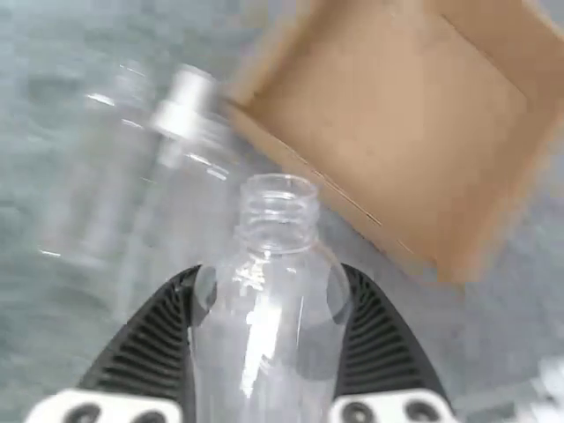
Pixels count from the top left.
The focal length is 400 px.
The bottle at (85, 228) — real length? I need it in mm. 123 mm
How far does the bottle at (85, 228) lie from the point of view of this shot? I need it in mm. 238 mm
